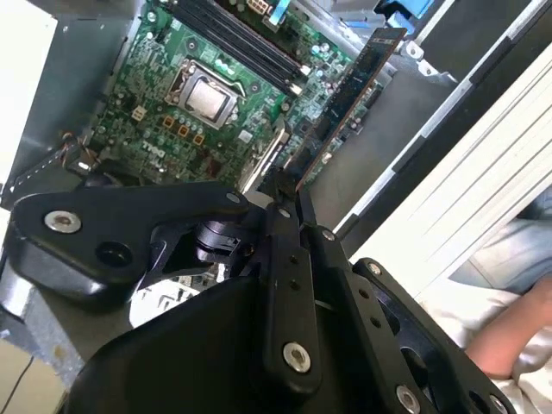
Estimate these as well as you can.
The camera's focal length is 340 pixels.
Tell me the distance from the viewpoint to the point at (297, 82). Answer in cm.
Maybe 35.4cm.
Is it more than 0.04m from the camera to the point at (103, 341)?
yes
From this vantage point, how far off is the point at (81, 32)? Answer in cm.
The point at (81, 32) sits about 24.0cm away.
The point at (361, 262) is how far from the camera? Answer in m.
0.115m, roughly.
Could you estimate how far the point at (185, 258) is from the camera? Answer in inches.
3.9in from the camera.
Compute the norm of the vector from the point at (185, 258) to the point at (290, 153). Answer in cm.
Estimated: 31.6cm.
